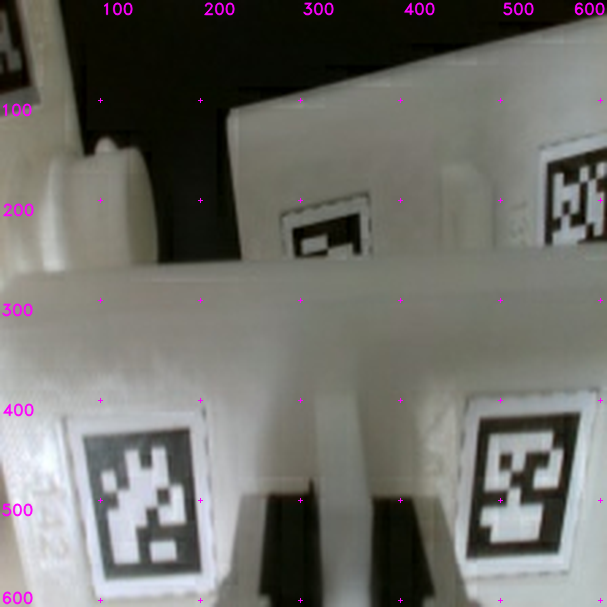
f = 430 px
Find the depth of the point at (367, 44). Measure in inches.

4.9 inches

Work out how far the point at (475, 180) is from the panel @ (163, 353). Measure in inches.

3.2 inches

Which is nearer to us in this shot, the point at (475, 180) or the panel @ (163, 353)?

the panel @ (163, 353)

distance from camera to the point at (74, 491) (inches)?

2.9 inches

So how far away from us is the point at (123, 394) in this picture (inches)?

2.8 inches

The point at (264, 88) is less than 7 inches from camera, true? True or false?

true

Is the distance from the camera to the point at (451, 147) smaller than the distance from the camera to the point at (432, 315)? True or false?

false

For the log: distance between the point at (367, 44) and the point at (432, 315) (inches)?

2.7 inches

